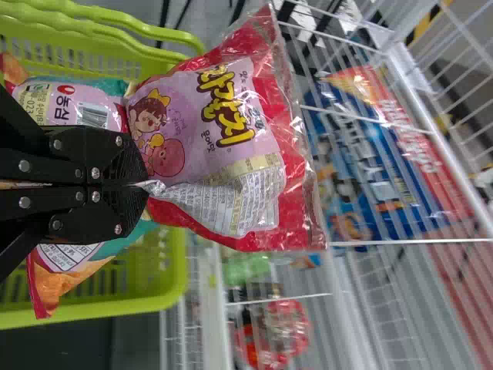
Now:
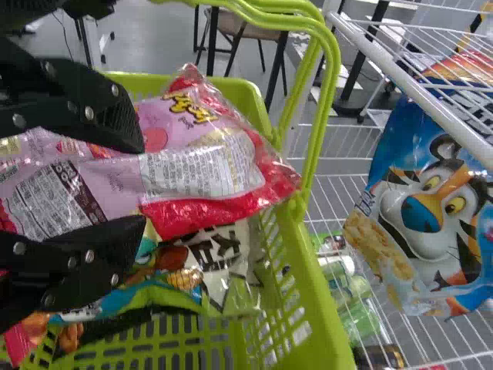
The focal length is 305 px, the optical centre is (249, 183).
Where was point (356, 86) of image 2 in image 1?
[319, 44]
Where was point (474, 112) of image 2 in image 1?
[349, 122]
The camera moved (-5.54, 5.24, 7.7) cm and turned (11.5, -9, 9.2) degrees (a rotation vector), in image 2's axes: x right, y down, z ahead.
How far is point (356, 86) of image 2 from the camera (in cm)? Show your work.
Same point in image 1: (319, 44)
Lens distortion: small
Corrected for the turn = (319, 44) rotated by (-11.5, 9, -9.2) degrees = (346, 96)
Shift in x = 346 − 356 = -10 px
Pixels from centre = 346 − 249 = 97 px
Depth = (focal length × move right − pixels from centre × move ahead) ÷ shift = (305 × (-5.54) − 97 × 7.7) ÷ (-10) = (-1689.7 − 746.9) ÷ (-10) = -2436.6 ÷ (-10) = 243.7 cm
